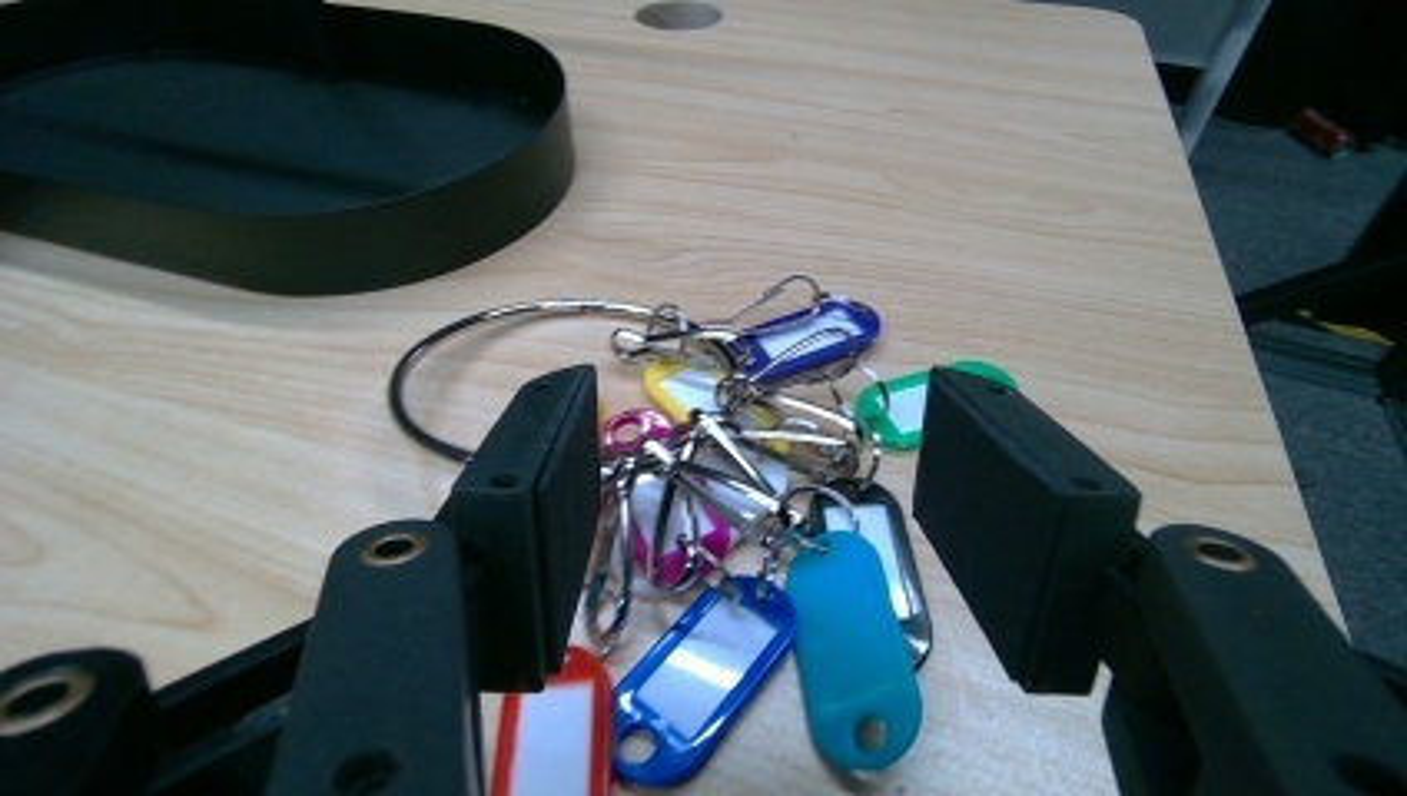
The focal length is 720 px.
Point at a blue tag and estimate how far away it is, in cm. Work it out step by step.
Location: (861, 694)
Opposite edges: (796, 661), (904, 640)
Apparent span = sqrt((904 - 796)^2 + (661 - 640)^2) = 110 px
True span: about 2.1 cm
Depth = focal length * true span / apparent span = 720 * 2.1 / 110 = 13.7 cm
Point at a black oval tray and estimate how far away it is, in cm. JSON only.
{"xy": [296, 147], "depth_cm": 29.5}
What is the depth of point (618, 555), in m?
0.152
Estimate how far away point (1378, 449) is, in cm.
103.3
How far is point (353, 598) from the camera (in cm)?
6.2
